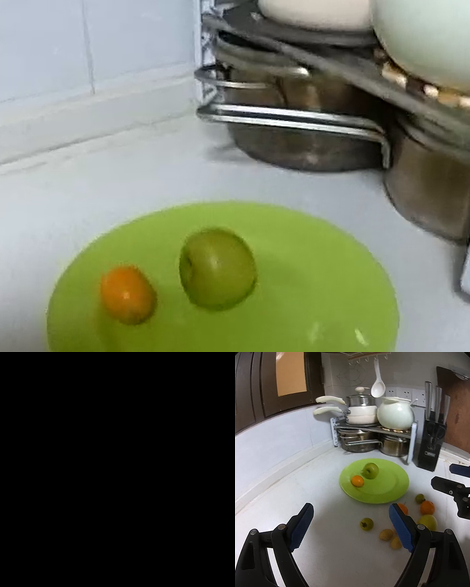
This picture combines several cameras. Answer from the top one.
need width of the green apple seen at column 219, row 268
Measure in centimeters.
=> 5.0cm
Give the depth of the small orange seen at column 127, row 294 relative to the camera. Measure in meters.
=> 0.329m
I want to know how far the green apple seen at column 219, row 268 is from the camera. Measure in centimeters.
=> 33.0cm
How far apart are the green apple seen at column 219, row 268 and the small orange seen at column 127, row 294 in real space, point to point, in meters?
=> 0.059m
